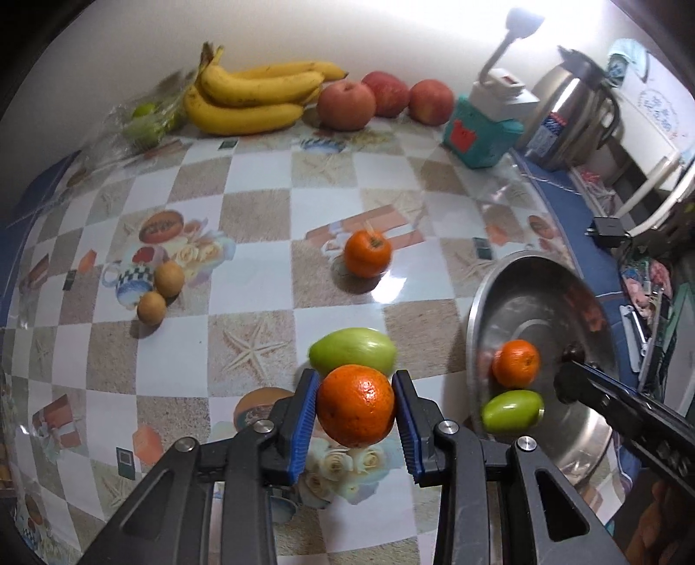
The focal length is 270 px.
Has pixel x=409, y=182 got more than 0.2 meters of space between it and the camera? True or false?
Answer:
true
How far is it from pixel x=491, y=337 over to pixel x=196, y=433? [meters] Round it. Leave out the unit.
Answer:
0.25
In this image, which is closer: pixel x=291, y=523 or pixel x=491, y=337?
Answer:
pixel x=291, y=523
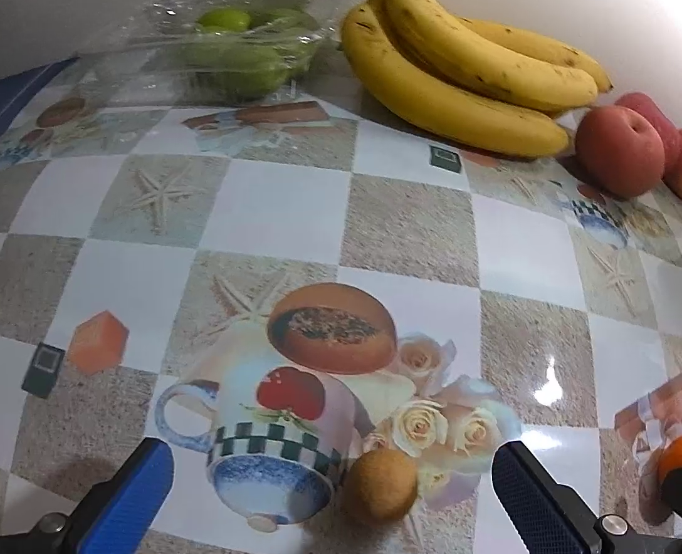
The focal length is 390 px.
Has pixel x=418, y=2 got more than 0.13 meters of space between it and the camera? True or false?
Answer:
true
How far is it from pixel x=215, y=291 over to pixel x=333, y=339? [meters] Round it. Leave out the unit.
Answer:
0.06
